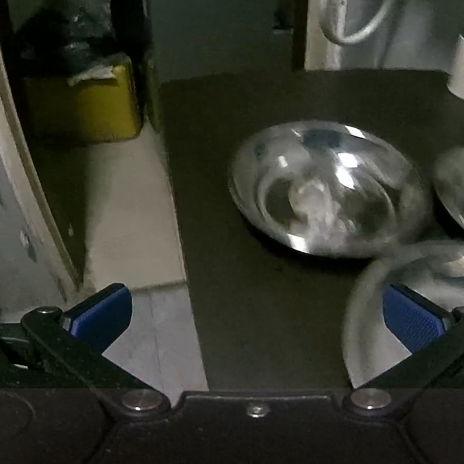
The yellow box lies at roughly sixty-four inches from the camera.
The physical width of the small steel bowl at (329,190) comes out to six inches.
